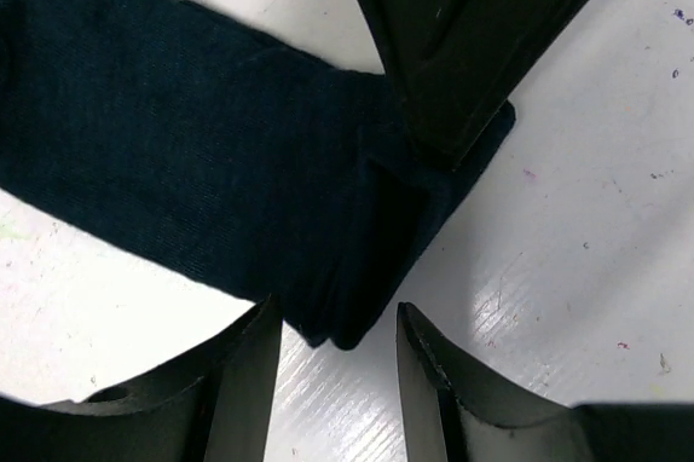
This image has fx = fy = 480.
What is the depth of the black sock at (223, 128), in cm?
16.8
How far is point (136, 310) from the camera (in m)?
0.179
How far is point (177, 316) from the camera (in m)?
0.177
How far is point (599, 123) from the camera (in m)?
0.148
